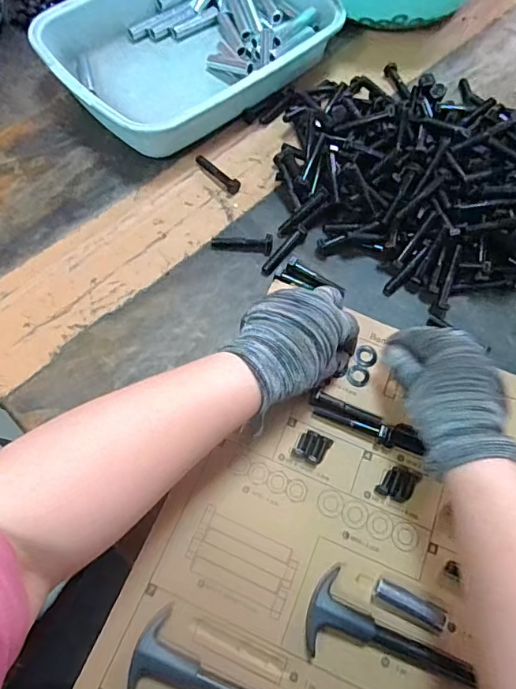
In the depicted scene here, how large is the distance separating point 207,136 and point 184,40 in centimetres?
16.8

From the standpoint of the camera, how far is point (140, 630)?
1.102 ft

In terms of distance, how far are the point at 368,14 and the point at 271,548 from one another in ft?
2.084

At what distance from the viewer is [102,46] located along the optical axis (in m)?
0.607

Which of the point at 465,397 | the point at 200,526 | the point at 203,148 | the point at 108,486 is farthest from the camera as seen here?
the point at 203,148

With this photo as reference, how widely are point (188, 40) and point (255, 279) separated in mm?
363

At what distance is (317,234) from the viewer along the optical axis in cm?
49.8

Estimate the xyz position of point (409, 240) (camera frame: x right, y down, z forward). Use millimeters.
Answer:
(146, -100, 473)

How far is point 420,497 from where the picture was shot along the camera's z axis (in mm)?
382

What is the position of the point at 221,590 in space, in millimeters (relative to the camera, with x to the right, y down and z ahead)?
(-26, 176, 350)

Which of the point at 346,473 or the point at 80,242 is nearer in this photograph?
the point at 346,473

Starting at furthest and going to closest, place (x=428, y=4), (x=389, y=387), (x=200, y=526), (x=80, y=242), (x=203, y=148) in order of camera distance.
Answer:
1. (x=428, y=4)
2. (x=203, y=148)
3. (x=80, y=242)
4. (x=389, y=387)
5. (x=200, y=526)

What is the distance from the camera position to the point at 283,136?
0.566 m

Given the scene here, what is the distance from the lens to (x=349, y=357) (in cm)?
42.3

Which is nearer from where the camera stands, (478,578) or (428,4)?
(478,578)

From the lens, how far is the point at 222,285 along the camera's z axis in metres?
0.475

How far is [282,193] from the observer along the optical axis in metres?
0.525

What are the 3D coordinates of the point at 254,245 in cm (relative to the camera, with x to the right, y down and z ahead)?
(-0.4, -9.9, 49.0)

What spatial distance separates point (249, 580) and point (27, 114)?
1.841 ft

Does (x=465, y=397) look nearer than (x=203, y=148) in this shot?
Yes

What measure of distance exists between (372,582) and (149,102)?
55.5 cm

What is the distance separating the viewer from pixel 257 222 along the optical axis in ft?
1.659

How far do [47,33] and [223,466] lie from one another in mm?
519
